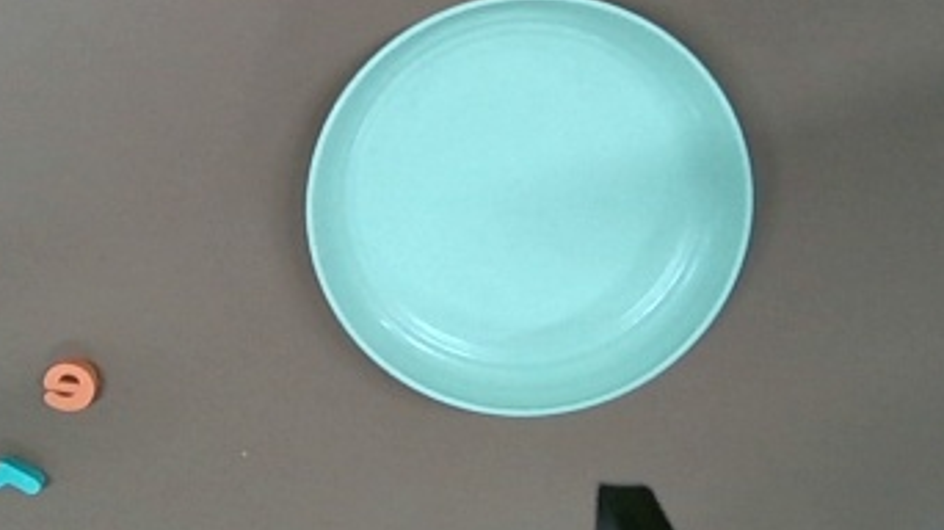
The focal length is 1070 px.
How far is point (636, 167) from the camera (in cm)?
49.3
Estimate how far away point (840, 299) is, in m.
0.507
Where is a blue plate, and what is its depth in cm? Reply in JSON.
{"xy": [531, 194], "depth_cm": 49.8}
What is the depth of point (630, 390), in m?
0.522
